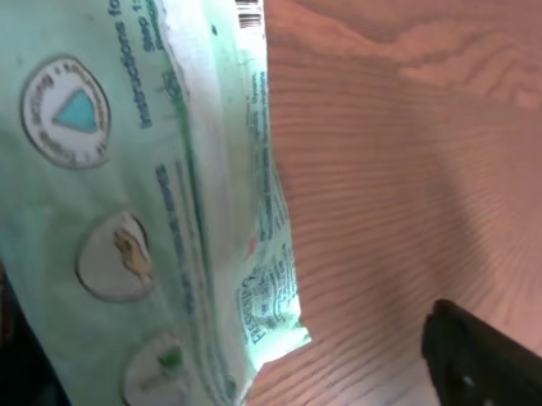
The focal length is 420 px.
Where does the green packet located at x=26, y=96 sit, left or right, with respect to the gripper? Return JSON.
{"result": "left"}
